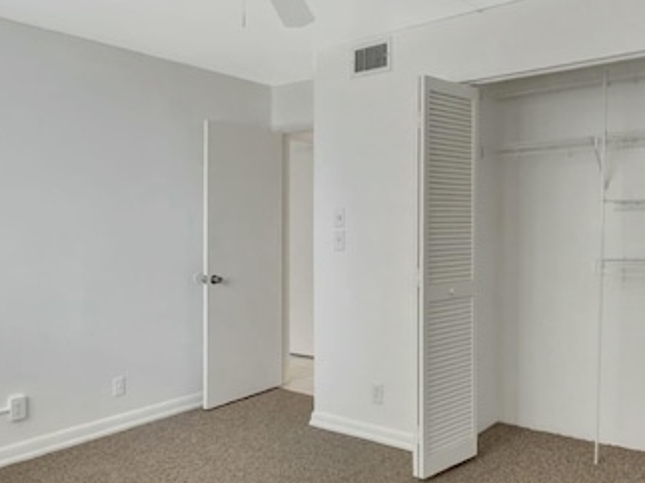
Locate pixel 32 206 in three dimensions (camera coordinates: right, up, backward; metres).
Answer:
(-1.71, 0.21, -3.69)

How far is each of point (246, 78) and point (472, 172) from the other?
2241 mm

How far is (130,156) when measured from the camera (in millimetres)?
4164

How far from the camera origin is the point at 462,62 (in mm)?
3424

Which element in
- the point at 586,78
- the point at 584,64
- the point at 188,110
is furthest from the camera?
the point at 188,110

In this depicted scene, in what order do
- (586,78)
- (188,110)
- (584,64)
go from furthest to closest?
1. (188,110)
2. (586,78)
3. (584,64)

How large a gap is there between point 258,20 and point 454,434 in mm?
2594

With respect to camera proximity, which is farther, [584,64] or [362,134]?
[362,134]

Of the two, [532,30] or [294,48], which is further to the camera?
[294,48]

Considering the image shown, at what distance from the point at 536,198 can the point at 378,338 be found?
53.6 inches

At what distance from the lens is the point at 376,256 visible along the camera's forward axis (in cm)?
383

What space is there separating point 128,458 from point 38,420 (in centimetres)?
61

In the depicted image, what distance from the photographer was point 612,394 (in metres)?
3.56

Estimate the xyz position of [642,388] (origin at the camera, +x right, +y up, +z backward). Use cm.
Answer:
(188, -86, -345)

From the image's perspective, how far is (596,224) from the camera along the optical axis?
3.59 metres

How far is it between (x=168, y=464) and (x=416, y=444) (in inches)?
56.0

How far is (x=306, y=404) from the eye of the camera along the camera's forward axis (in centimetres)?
458

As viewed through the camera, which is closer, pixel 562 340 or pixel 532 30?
pixel 532 30

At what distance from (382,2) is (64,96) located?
204 centimetres

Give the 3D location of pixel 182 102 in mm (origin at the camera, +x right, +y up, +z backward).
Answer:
(-1007, 1013, -4451)

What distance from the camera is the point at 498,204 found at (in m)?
3.97

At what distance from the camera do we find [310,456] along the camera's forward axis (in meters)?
3.58

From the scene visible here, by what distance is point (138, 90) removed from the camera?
419 centimetres
